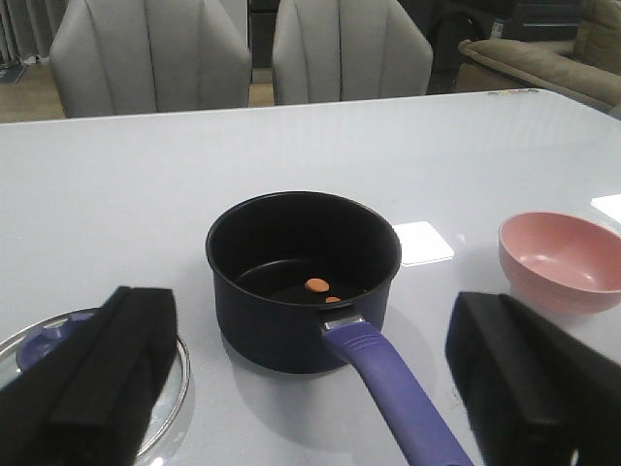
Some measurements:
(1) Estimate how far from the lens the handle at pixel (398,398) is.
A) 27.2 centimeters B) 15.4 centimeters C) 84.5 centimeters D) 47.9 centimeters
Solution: A
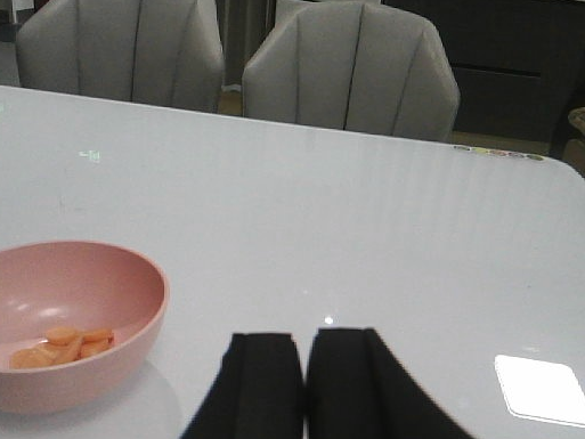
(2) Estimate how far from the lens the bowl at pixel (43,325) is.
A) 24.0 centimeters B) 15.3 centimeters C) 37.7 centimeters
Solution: C
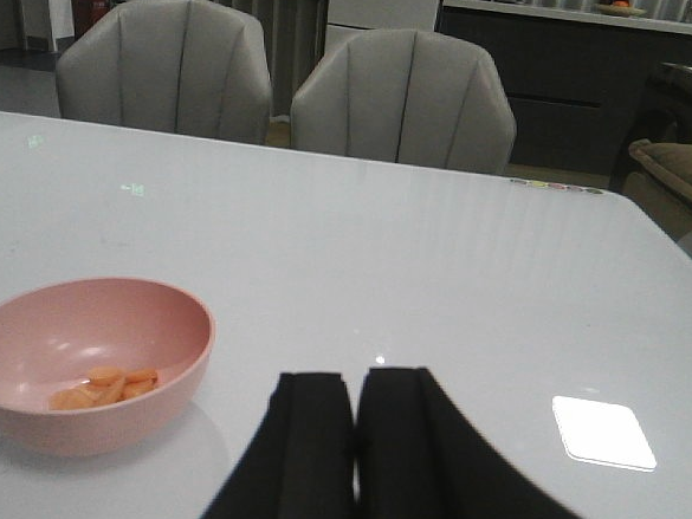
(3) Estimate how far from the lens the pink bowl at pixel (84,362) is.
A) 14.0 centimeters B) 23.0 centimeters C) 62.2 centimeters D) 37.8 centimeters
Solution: D
